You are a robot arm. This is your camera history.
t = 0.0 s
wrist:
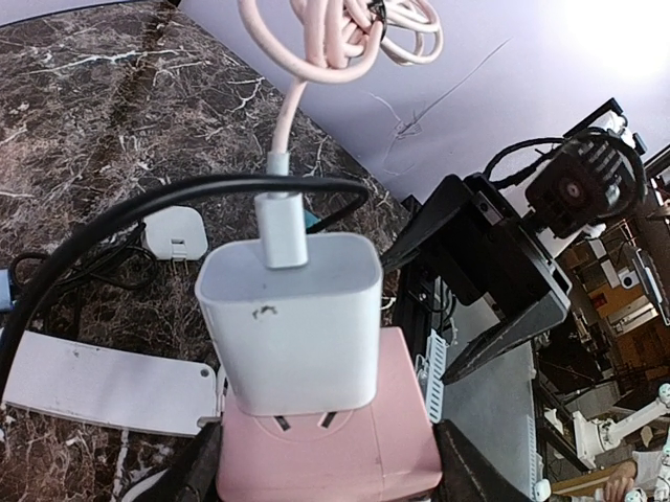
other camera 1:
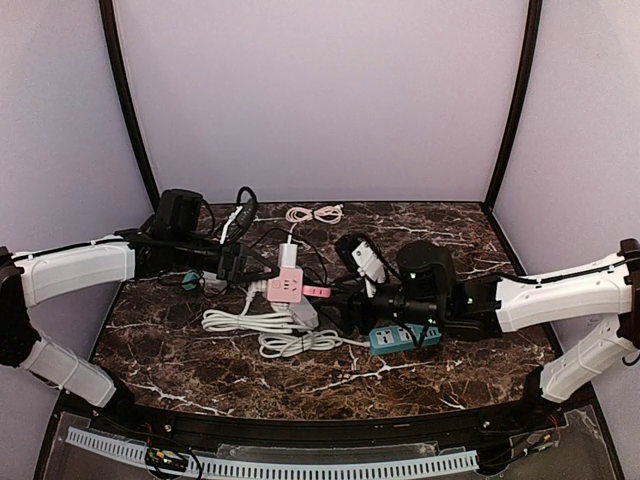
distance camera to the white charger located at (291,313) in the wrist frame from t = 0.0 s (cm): 7.4
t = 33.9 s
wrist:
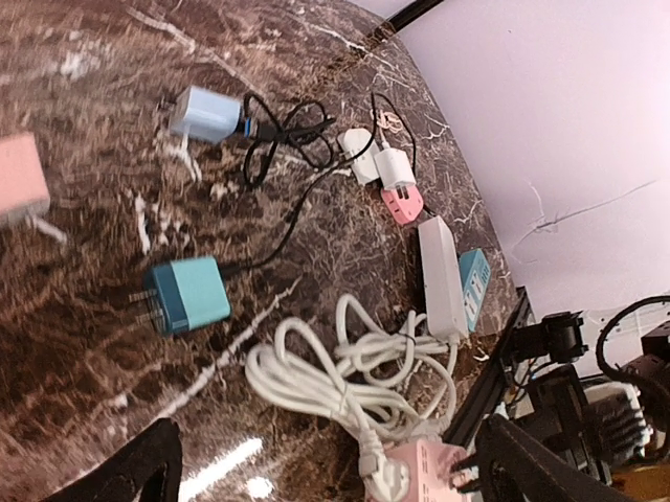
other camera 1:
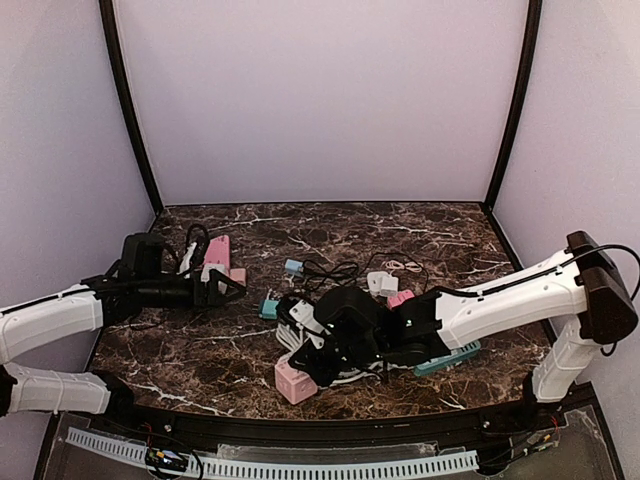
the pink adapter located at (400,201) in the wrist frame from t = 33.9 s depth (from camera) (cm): 42.2
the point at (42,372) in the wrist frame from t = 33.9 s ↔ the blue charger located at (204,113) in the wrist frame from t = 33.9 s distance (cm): 19.7
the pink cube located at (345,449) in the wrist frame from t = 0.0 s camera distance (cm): 8.2
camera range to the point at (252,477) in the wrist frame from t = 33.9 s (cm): 21.3
